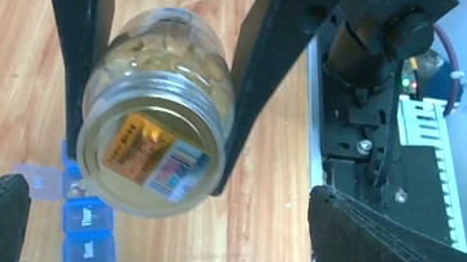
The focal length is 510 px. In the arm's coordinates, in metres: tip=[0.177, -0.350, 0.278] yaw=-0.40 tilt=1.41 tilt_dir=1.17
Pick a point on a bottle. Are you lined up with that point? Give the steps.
Bottle: at (160, 88)
Going straight down, the gripper lands at: (158, 189)
Error right in the picture ≈ 0.000 m
Error up in the picture ≈ 0.016 m
Picture right, in the arm's axes = (cos(yaw), sin(yaw)) = (cos(-0.40), sin(-0.40)) = (0.921, -0.389)
Picture up, in the arm's axes = (-sin(yaw), cos(yaw)) = (0.389, 0.921)
Move = error right · picture right + error up · picture up = 0.000 · (0.921, -0.389) + 0.016 · (0.389, 0.921) = (0.006, 0.015) m
Goal = tip + move = (0.177, -0.350) + (0.006, 0.015) = (0.183, -0.335) m
Length of the move = √(0.006² + 0.015²) = 0.016 m
Lined up (within 0.02 m)? 0.016 < 0.02, so yes
